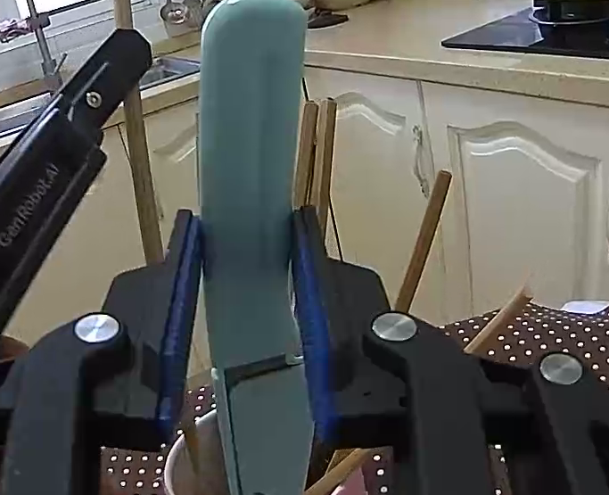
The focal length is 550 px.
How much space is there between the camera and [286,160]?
114 mm

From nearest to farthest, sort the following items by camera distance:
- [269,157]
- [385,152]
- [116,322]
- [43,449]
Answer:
[43,449] → [116,322] → [269,157] → [385,152]

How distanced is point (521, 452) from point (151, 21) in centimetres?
168.0

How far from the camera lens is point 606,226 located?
675 mm

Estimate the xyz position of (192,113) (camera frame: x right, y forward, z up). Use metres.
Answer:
(-0.236, 1.115, 0.278)

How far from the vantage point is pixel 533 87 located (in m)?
0.672

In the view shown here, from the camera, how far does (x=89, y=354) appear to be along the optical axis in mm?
78

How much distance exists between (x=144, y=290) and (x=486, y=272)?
93.7 centimetres

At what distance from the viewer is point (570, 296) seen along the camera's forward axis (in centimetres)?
79.7

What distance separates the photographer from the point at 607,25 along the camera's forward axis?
0.719 metres

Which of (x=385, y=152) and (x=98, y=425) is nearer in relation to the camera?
(x=98, y=425)

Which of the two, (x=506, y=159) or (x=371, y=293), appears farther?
(x=506, y=159)

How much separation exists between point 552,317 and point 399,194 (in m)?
0.708

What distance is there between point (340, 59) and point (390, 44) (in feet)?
0.350

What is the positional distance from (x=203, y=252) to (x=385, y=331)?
5.0 centimetres

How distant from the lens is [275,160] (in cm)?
11.4

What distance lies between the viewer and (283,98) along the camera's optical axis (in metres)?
0.107

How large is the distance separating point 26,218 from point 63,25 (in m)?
1.593

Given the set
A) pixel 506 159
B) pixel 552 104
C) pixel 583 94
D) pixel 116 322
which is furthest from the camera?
pixel 506 159

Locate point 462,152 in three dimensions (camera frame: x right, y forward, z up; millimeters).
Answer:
(259, 869, 145)

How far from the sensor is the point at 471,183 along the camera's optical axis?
886 mm

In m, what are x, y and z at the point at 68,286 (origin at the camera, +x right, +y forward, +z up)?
(-0.494, 1.107, -0.105)

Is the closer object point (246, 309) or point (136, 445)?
point (136, 445)
